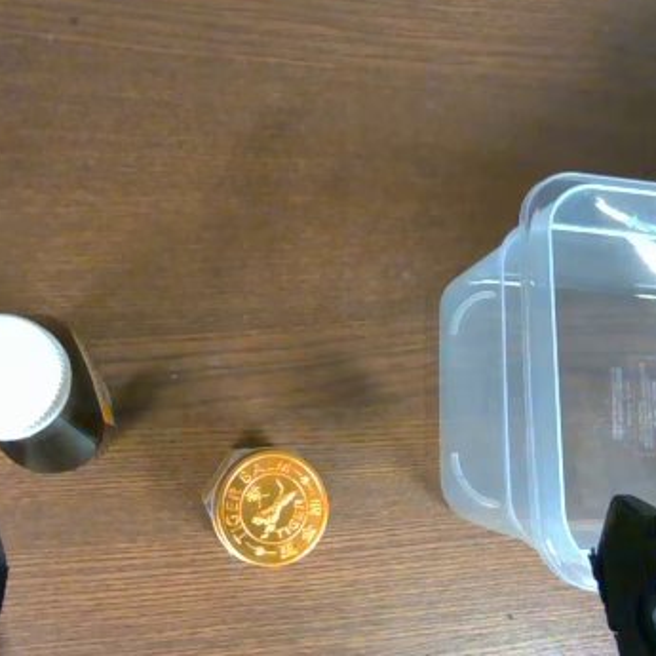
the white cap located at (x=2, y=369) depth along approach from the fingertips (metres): 0.055
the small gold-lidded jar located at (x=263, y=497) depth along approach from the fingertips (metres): 0.091
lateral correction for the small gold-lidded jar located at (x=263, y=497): left
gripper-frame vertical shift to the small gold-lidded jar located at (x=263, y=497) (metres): down: 0.076
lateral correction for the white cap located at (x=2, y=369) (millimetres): left: 72
